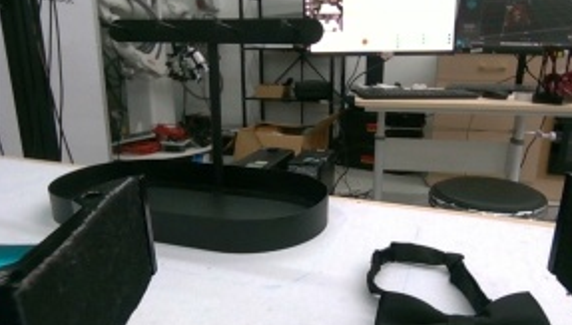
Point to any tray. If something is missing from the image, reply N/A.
192,202
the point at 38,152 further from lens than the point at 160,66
No
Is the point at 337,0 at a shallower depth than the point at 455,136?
Yes
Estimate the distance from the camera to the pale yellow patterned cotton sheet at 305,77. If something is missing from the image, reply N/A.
N/A
